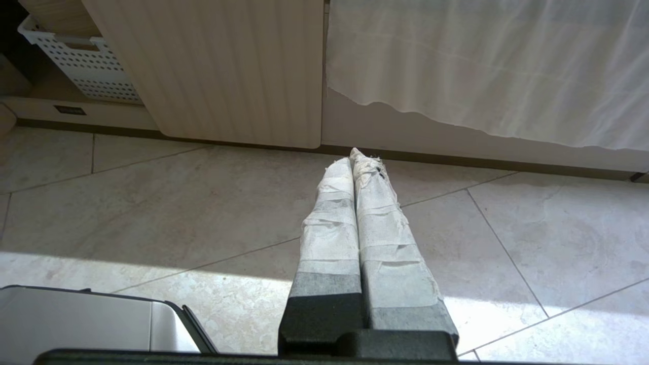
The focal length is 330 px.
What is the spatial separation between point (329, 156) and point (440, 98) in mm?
327

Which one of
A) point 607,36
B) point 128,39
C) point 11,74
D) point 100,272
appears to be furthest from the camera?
point 11,74

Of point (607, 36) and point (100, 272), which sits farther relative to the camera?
point (100, 272)

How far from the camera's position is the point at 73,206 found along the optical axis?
76.7 centimetres

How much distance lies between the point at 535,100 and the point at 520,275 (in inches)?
14.54

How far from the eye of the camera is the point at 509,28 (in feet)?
1.672

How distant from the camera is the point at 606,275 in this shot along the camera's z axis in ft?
2.293

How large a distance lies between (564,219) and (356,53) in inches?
25.34

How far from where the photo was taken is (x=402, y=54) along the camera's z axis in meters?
0.567

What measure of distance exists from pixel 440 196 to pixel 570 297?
33.7 cm

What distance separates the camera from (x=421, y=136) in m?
0.757

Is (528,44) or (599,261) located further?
(599,261)

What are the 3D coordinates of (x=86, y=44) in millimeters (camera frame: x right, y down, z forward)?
(-508, -302, 685)

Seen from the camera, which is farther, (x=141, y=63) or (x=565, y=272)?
(x=565, y=272)

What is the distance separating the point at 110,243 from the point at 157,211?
0.379 ft

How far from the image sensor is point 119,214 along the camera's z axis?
75.7 cm

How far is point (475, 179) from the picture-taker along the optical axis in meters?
0.826

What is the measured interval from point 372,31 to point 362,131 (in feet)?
0.871

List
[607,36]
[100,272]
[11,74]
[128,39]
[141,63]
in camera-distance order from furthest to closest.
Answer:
[11,74]
[100,272]
[141,63]
[128,39]
[607,36]

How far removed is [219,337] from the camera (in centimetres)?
62.0

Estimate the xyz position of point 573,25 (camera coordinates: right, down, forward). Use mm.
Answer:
(392, -252, 500)

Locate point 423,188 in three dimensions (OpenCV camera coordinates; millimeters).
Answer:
(247, 8, 808)

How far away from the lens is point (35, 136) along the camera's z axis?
0.875 meters
